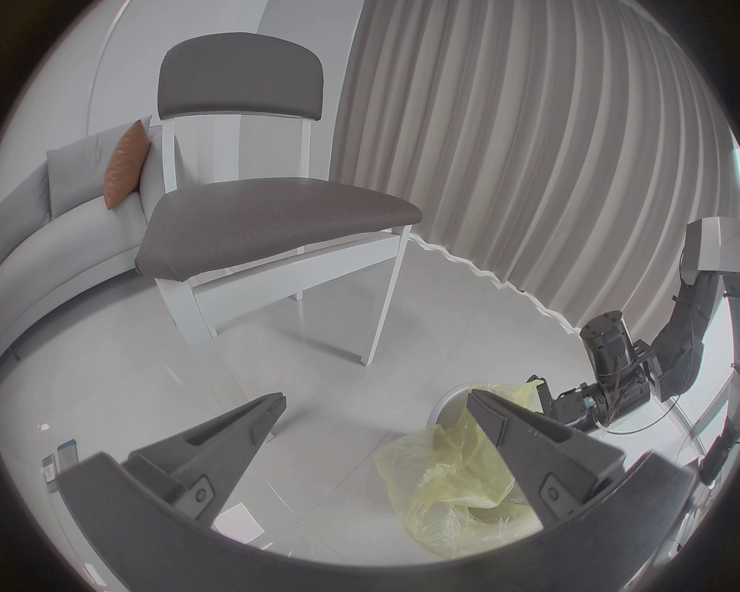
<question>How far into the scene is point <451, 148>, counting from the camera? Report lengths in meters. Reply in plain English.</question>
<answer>From where the picture was taken, point <451, 148> is about 1.12 m away.</answer>
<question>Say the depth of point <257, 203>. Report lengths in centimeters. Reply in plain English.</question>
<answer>Looking through the camera, point <257, 203> is about 19 cm away.</answer>
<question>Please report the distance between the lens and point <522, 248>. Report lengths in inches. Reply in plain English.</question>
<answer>From the lens, point <522, 248> is about 43 in away.</answer>
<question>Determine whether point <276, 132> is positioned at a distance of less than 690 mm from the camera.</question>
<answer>No</answer>
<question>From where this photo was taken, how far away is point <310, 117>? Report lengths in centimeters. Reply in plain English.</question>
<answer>The camera is separated from point <310, 117> by 40 cm.</answer>
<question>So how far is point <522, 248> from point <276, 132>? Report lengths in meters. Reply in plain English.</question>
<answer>The real-world distance between point <522, 248> and point <276, 132> is approximately 2.05 m.</answer>
